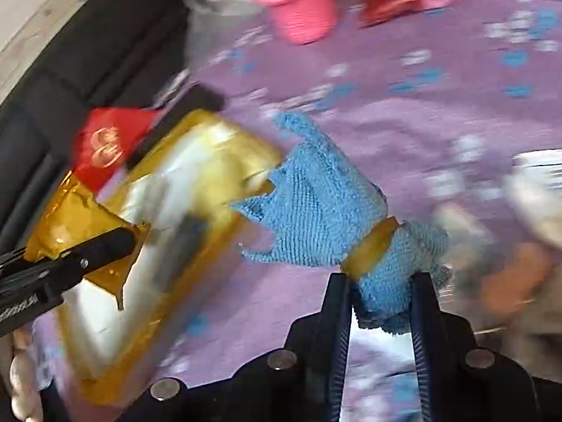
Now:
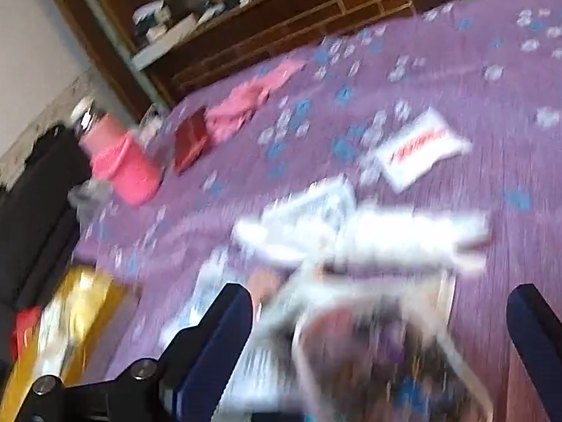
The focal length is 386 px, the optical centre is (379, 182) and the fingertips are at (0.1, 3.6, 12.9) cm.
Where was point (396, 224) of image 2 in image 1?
out of view
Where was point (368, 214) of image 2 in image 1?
out of view
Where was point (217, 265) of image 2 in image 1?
[441, 194]
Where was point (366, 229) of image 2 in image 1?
out of view
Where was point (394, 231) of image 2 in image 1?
out of view
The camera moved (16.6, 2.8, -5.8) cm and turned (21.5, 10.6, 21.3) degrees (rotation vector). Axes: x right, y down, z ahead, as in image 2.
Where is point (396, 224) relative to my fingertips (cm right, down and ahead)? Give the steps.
Same point in image 1: out of view, so can't triangulate
Estimated depth ≈ 24.5 cm
Right of the camera = (x - centre x) * depth / focal length = (396 - 379) * 24.5 / 386 = 1.1 cm
Down from the camera = (y - centre y) * depth / focal length = (224 - 182) * 24.5 / 386 = 2.7 cm
Offset = (right, down, depth) - fingertips = (1.1, 2.7, 24.5) - (0.1, 3.6, 12.9) = (1.0, -0.9, 11.6) cm
Between the fingers? no
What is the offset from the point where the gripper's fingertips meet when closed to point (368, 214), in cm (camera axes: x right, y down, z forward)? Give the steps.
Same point in image 1: out of view, so can't triangulate
Estimated depth ≈ 25.9 cm
Right of the camera = (x - centre x) * depth / focal length = (368 - 379) * 25.9 / 386 = -0.7 cm
Down from the camera = (y - centre y) * depth / focal length = (214 - 182) * 25.9 / 386 = 2.1 cm
Offset = (right, down, depth) - fingertips = (-0.7, 2.1, 25.9) - (0.1, 3.6, 12.9) = (-0.8, -1.5, 13.0) cm
Between the fingers? no
